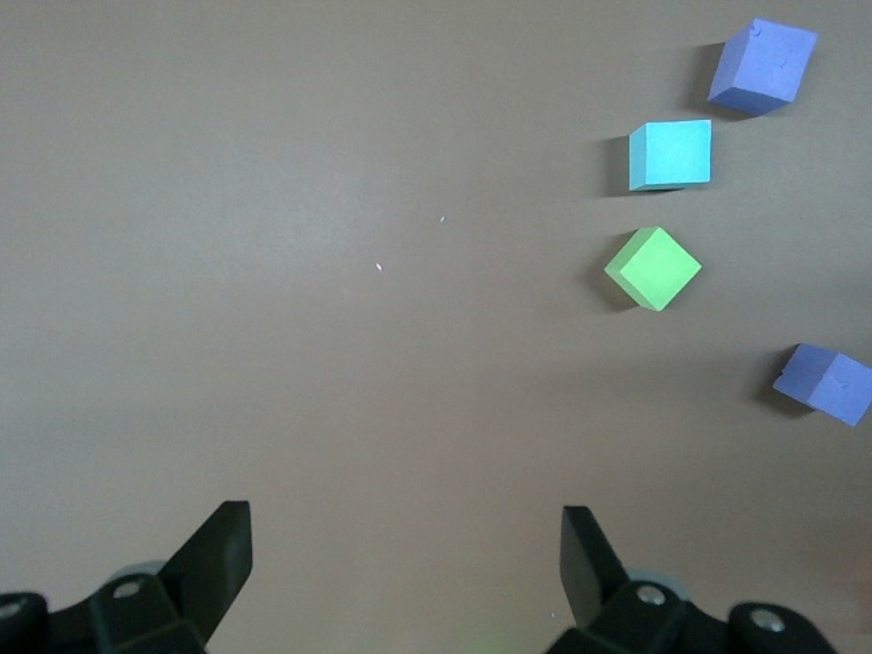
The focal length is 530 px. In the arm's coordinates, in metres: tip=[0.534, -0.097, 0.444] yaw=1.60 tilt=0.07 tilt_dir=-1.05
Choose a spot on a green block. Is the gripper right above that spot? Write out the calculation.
Green block: at (651, 266)
Where the gripper would land: (457, 338)
Gap right in the picture ≈ 0.197 m
Gap up in the picture ≈ 0.080 m
Picture right, in the arm's axes = (cos(yaw), sin(yaw)) = (cos(1.60), sin(1.60)) = (-0.029, 1.000)
Picture up, in the arm's axes = (-sin(yaw), cos(yaw)) = (-1.000, -0.029)
Move = gap right × picture right + gap up × picture up = 0.197 × (-0.029, 1.000) + 0.080 × (-1.000, -0.029) = (-0.086, 0.195) m
New position = tip + move = (0.534, -0.097) + (-0.086, 0.195) = (0.448, 0.098) m
Length of the move = √((-0.086)² + 0.195²) = 0.213 m
Lined up (within 0.02 m)? 0.213 ≥ 0.02, so no
